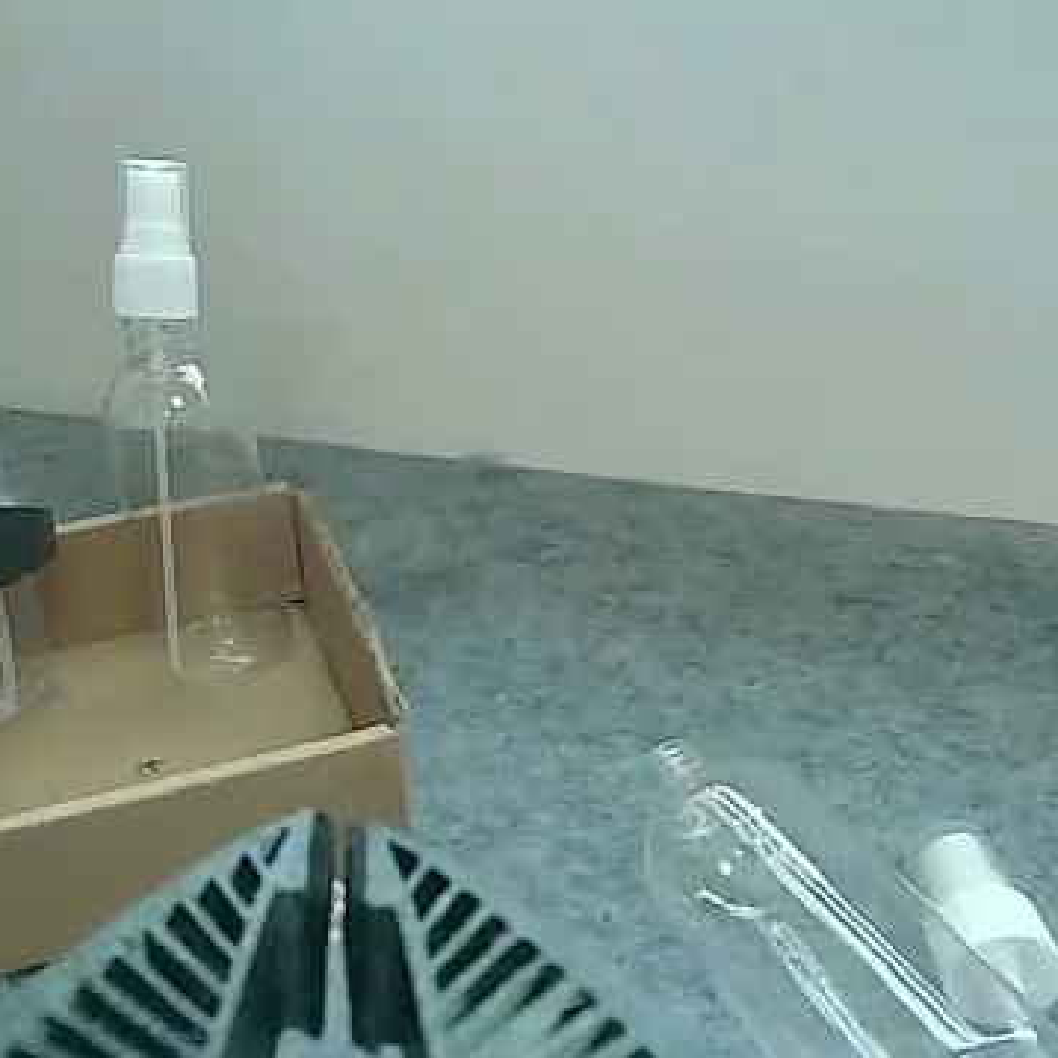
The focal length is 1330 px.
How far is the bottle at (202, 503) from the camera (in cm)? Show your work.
Physical size ≈ 13.0 cm
Endpoints: (124, 236), (251, 667)
Size in the image = sqrt((251 - 124)^2 + (667 - 236)^2) = 449 px
Distance = focal length * physical size / size in the image = 1330 * 13.0 / 449 = 38.5 cm
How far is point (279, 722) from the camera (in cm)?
37.1
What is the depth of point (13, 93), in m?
0.542
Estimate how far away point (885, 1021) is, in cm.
26.3
